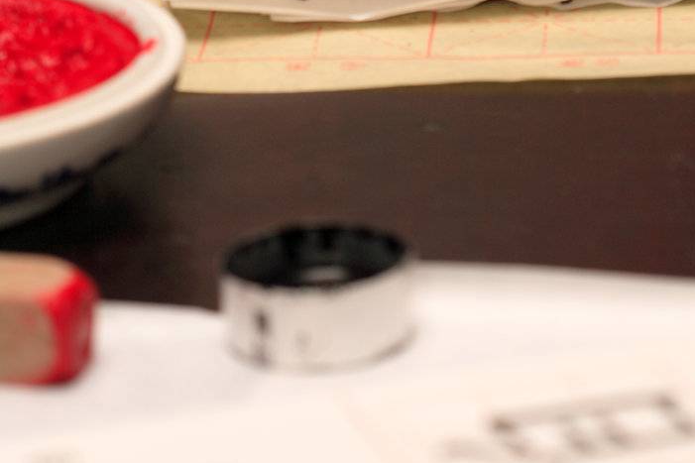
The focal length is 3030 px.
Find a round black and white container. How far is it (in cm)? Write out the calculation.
Pixel: (317, 296)
Edges: (221, 305), (409, 289)
Size in the image = sqrt((409 - 221)**2 + (305 - 289)**2) = 189 px
Physical size ~ 4.5 cm
Distance from the camera = focal length * physical size / size in the image = 3030 * 4.5 / 189 = 72.1 cm
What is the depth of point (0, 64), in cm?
79.5
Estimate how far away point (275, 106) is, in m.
0.83
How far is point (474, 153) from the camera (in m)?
0.81
